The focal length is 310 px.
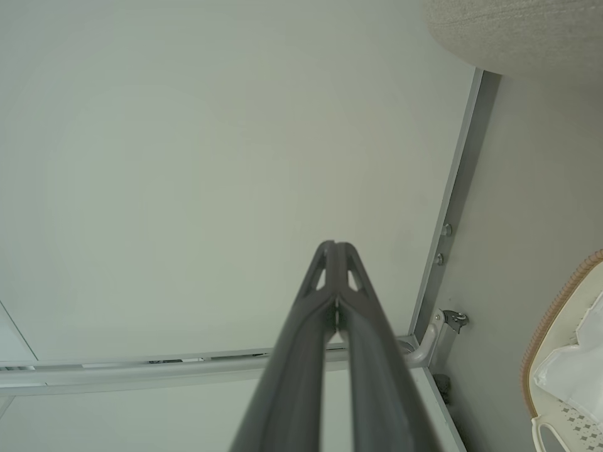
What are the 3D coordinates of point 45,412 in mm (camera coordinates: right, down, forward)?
(-633, 462, 775)

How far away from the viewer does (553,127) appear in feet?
1.696

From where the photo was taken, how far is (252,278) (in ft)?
2.828

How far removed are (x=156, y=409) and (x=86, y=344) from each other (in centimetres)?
32.5

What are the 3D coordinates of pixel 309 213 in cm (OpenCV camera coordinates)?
(2.1, -3.0, 77.6)

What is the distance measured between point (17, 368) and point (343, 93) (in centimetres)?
116.9

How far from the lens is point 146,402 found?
806 millimetres

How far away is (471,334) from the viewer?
0.787 metres

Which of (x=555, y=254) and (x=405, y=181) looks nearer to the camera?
(x=555, y=254)

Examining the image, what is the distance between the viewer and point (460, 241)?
83.1cm

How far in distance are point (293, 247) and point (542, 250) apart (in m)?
0.553

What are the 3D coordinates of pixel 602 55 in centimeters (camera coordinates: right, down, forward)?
(18.7, -10.7, 16.9)

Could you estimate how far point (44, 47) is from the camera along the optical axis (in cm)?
56.9

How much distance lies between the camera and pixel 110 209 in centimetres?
73.0

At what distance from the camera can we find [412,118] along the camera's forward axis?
0.674 metres

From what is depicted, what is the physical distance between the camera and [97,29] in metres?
0.564

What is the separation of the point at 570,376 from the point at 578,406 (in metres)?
0.045

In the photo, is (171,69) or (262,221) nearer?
(171,69)

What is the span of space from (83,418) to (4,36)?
2.753 feet

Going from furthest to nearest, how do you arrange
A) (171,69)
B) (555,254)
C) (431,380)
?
1. (431,380)
2. (171,69)
3. (555,254)

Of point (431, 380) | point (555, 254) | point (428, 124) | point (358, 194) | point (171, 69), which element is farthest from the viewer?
point (431, 380)

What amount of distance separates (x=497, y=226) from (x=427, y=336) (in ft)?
1.238

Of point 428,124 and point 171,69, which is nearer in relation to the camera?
point 171,69
